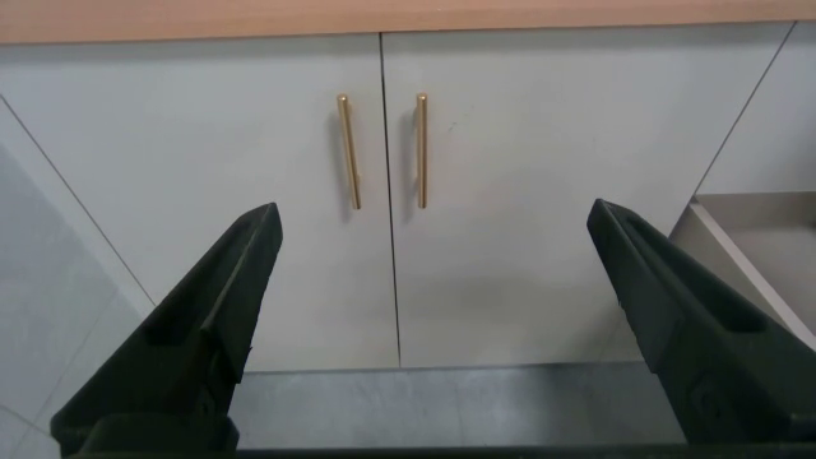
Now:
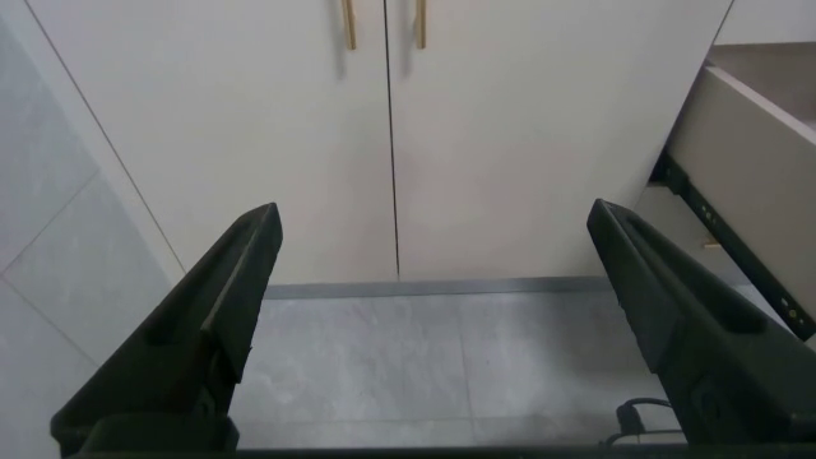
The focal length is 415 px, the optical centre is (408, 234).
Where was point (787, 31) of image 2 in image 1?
[765, 183]
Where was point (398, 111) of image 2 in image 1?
[400, 246]
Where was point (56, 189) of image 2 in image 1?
[80, 329]
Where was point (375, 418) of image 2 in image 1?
out of view
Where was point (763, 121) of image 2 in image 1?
[741, 282]
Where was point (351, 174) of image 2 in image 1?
[355, 291]
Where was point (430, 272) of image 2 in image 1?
[430, 360]
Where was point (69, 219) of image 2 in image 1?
[91, 353]
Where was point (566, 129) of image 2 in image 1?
[560, 256]
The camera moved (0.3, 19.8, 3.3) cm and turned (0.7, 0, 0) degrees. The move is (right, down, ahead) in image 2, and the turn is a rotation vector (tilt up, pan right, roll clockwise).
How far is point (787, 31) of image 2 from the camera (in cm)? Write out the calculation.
Same point in image 1: (765, 183)
Lens distortion: small
With the camera's turn undone = (765, 183) rotated by (-0.7, 0, 0) degrees = (764, 188)
Parallax in y = 188 - 31 = 157 px
Pixels from centre = 188 - 234 = -46 px
Depth = (focal length * move down - pixels from centre * move ahead) / parallax = (415 * 19.8 - (-46) * 3.3) / 157 = (8217 - (-151.8)) / 157 = 8368.8 / 157 = 53.3 cm
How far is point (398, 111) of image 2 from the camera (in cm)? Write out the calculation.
Same point in image 1: (400, 246)
Lens distortion: small
With the camera's turn undone = (400, 246) rotated by (-0.7, 0, 0) degrees = (400, 251)
Parallax in y = 251 - 111 = 140 px
Pixels from centre = 251 - 234 = 17 px
Depth = (focal length * move down - pixels from centre * move ahead) / parallax = (415 * 19.8 - 17 * 3.3) / 140 = (8217 - 56.1) / 140 = 8160.9 / 140 = 58.3 cm
